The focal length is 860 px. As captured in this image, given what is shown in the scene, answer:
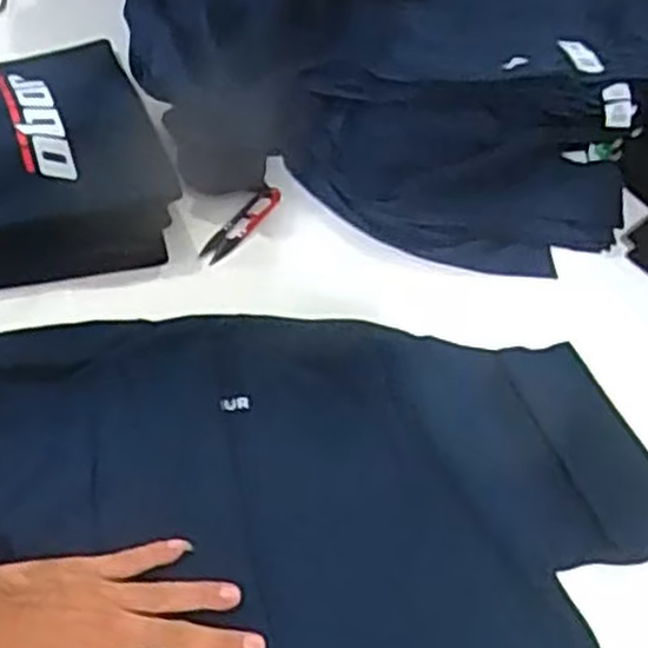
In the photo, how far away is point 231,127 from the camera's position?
2.955 feet

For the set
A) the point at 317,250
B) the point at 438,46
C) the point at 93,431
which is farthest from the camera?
the point at 438,46

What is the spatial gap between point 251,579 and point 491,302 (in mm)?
348

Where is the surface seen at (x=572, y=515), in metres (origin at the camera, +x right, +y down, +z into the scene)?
(0.182, 0.139, 0.679)

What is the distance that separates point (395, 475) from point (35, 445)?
27.2cm

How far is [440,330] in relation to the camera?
772mm

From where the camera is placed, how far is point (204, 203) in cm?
86.3

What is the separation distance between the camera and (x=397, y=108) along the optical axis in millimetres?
887

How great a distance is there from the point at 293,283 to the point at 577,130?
0.365 meters

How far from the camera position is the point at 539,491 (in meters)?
0.688

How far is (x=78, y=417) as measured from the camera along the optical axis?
26.06 inches

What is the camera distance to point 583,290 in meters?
0.845

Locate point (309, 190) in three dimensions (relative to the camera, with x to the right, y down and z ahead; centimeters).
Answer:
(-1.6, -14.3, 91.3)

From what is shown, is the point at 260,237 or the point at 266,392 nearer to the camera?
the point at 266,392

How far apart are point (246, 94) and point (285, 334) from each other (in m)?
0.285

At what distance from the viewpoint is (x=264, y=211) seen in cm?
84.9

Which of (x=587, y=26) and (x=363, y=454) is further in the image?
(x=587, y=26)

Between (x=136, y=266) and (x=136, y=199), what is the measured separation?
0.080 meters

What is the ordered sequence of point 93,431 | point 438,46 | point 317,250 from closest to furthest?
1. point 93,431
2. point 317,250
3. point 438,46

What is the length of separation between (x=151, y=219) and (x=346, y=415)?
0.273 meters

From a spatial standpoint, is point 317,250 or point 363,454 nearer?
point 363,454

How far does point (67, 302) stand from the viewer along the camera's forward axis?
0.739m

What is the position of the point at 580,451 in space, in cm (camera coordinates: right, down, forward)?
(19.9, 9.8, 71.6)
